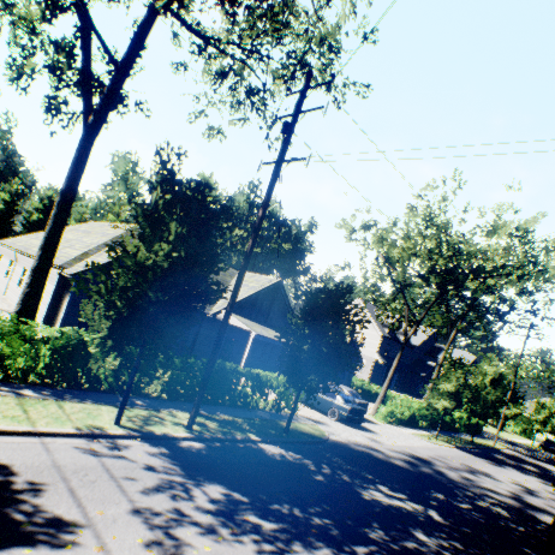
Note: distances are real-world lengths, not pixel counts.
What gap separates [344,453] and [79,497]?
36.6ft

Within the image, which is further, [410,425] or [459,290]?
[410,425]

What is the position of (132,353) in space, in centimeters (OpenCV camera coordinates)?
(-499, 269, 1294)

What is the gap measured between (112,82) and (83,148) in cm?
244

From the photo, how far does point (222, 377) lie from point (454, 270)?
19.6 m

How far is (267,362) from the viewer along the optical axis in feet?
104

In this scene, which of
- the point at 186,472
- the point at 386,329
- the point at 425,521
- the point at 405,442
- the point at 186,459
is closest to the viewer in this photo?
the point at 186,472

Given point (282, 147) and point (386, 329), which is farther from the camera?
point (386, 329)

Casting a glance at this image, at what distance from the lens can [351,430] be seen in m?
19.9

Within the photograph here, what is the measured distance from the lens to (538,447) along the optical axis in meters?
50.3

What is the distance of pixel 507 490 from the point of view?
59.7 ft

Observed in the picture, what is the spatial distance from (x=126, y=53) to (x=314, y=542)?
15.5 meters

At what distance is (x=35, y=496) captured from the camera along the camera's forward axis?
5.99 m

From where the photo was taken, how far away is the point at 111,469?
7.71 m

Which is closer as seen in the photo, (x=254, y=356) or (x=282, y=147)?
(x=282, y=147)

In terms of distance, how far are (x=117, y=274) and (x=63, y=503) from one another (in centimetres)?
529

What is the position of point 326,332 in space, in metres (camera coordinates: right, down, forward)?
(1.74, 2.05, 13.75)

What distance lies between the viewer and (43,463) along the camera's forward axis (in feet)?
23.3

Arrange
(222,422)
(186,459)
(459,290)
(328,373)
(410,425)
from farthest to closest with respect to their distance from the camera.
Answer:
(410,425)
(459,290)
(328,373)
(222,422)
(186,459)

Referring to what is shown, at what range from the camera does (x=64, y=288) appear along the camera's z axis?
20539 mm

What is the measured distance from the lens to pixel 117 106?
52.2 ft

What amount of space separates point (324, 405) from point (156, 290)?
1542 cm

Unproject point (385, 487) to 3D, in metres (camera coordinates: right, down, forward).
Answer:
(3.69, 7.26, 12.64)
